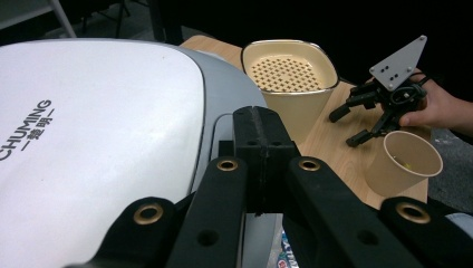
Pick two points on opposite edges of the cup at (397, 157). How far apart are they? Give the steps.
True size ~ 7.5 cm
Edge pixels: (386, 135), (411, 185)
Size in the image = sqrt((411 - 386)**2 + (185 - 135)**2) = 56 px
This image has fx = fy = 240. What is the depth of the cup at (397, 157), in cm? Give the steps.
Distance = focal length * true size / size in the image = 240 * 7.5 / 56 = 32.1 cm
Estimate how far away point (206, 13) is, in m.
1.22
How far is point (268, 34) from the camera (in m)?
1.01
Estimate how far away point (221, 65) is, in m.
0.16
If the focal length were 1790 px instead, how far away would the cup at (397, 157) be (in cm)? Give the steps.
Distance = focal length * true size / size in the image = 1790 * 7.5 / 56 = 239.7 cm
